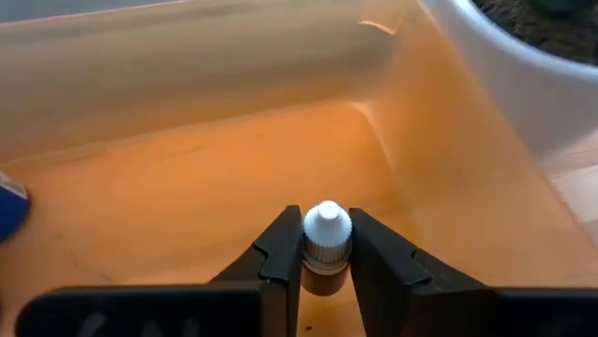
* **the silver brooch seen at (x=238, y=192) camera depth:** No silver brooch in this image.
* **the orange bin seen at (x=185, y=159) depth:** 159 millimeters.
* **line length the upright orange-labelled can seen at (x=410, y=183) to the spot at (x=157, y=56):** Not visible.
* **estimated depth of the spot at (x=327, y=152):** 165 millimeters.
